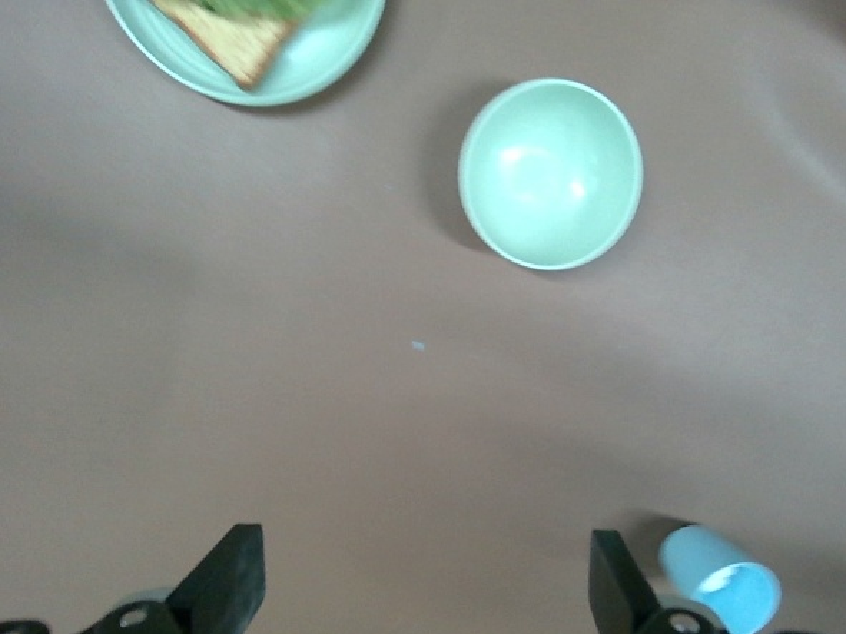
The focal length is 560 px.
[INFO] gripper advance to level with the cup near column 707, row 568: 0.300 m
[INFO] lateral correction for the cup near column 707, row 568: right
